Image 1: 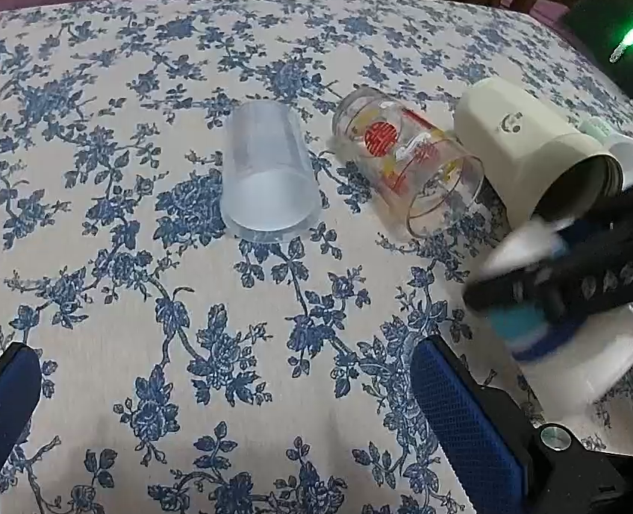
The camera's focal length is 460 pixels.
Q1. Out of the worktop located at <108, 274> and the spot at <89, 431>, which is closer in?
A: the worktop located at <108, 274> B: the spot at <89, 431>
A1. B

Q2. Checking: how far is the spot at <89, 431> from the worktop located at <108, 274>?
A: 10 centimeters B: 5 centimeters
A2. A

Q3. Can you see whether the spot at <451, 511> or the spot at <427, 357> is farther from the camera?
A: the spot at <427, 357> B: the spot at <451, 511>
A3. B

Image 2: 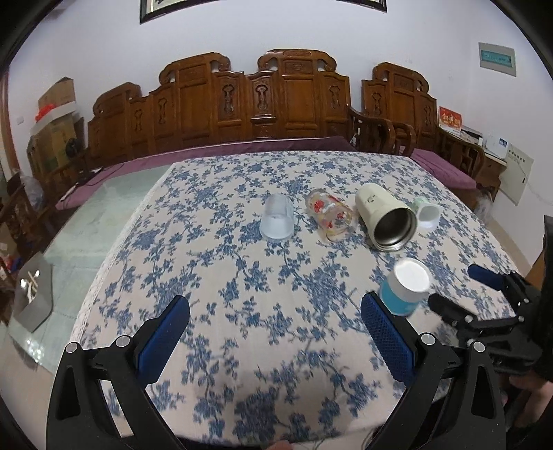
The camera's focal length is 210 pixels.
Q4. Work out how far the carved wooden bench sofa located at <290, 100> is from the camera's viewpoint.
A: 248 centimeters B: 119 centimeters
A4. B

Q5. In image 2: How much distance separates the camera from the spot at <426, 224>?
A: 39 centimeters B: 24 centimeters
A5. A

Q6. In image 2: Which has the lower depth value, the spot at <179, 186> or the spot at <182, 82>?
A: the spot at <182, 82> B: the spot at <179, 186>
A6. B

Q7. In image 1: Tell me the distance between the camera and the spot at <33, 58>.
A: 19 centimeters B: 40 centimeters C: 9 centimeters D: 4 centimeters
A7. B

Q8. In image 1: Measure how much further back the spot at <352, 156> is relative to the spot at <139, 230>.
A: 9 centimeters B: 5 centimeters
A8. B

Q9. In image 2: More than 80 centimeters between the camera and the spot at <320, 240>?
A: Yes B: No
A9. B

